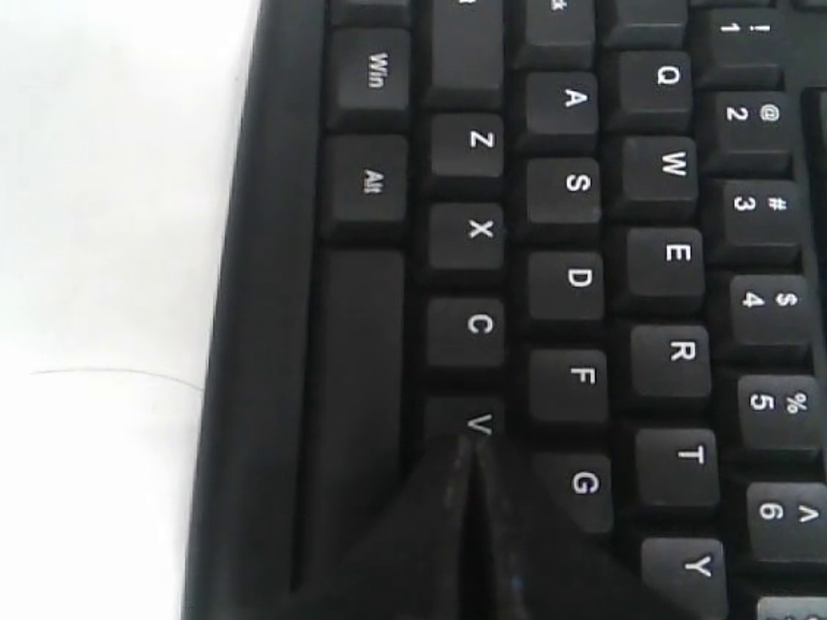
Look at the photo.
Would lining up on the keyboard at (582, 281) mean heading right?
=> yes
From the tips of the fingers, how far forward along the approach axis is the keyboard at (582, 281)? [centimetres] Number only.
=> 2.8
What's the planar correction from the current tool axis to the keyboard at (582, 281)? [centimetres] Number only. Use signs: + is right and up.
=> [2.1, 3.4]
